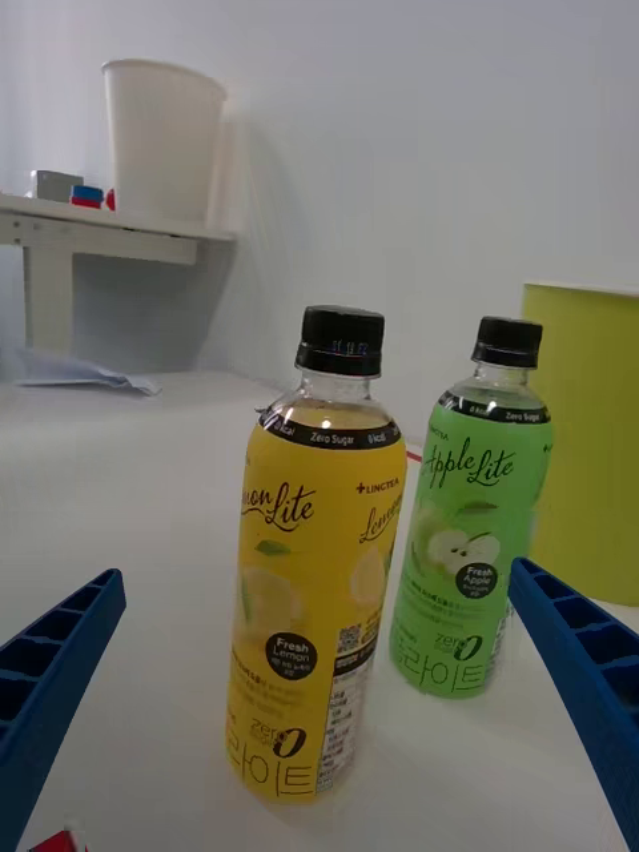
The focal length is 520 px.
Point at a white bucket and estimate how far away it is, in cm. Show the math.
Position in the image: (160, 140)
Edges: (109, 136), (219, 148)
Size in pixels = sqrt((219 - 109)^2 + (148 - 136)^2) = 111 px
Actual size ≈ 18.9 cm
Distance from the camera = focal length * actual size / size in pixels = 520 * 18.9 / 111 = 88.5 cm
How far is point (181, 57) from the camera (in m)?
0.968
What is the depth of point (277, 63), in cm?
82.0
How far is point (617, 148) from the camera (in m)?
0.493
